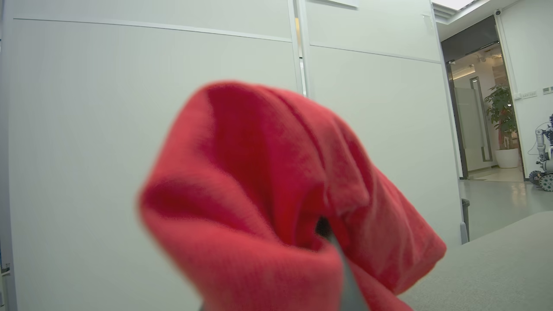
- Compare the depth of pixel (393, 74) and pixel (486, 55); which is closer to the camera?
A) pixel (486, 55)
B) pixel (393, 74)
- B) pixel (393, 74)
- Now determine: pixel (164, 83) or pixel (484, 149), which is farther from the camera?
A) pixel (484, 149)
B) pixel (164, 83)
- A) pixel (484, 149)
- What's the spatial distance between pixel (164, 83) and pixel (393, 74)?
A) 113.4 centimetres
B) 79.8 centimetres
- A) 113.4 centimetres
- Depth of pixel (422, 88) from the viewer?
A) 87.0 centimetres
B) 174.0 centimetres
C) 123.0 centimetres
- C) 123.0 centimetres
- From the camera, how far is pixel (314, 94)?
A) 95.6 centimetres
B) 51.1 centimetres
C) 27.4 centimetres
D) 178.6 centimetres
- A) 95.6 centimetres
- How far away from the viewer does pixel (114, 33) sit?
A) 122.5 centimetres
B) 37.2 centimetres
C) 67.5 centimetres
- C) 67.5 centimetres
